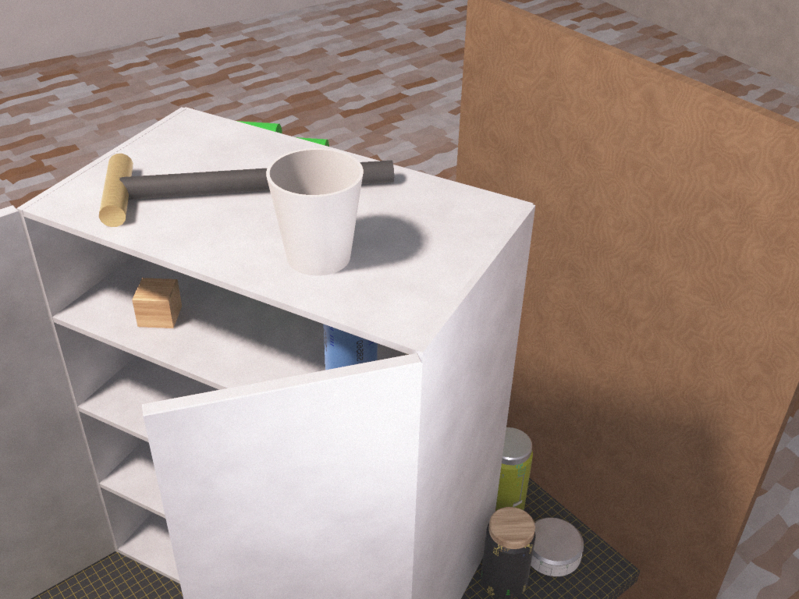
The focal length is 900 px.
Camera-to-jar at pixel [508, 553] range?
1.20 metres.
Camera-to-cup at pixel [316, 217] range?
0.82 metres.
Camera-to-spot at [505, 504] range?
1.34 metres.
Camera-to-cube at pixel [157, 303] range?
1.01 metres.
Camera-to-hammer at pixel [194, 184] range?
0.97 metres.
